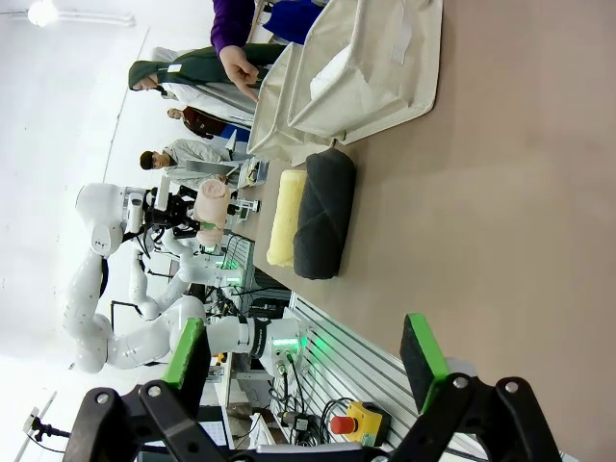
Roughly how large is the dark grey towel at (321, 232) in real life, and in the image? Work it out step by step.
Real span ≈ 21.5 cm
Edge pixels: (314, 278), (334, 150)
Apparent span = √((334 - 314)² + (278 - 150)²) = 130 px
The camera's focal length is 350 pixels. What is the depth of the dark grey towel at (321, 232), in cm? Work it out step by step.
Distance from the camera = focal length · real span / apparent span = 350 · 21.5 / 130 = 57.9 cm
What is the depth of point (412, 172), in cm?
44.7
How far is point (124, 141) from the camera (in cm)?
466.9
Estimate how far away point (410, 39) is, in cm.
40.3
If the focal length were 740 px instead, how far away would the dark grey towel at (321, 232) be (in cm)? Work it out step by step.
Distance from the camera = focal length · real span / apparent span = 740 · 21.5 / 130 = 122.4 cm
